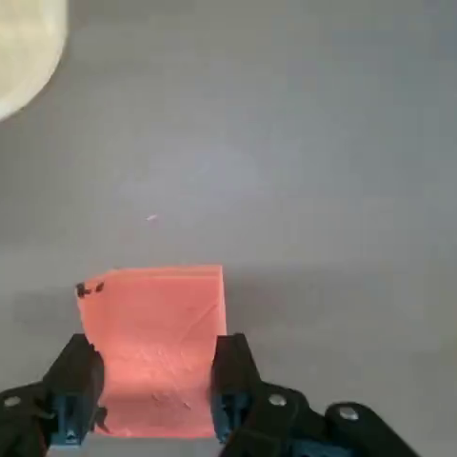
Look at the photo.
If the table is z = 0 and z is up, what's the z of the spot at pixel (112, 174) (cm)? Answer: 0.0 cm
